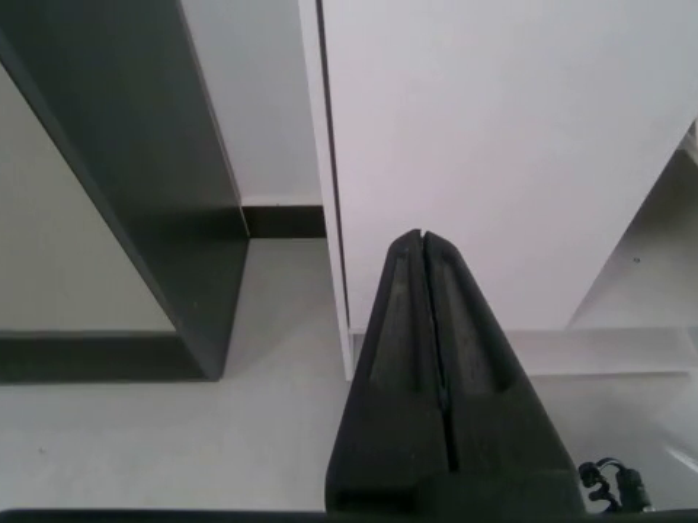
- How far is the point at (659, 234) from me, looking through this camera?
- 64.8 centimeters
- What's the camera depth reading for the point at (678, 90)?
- 32.3 centimeters
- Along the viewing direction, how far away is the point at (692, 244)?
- 63.1 centimeters
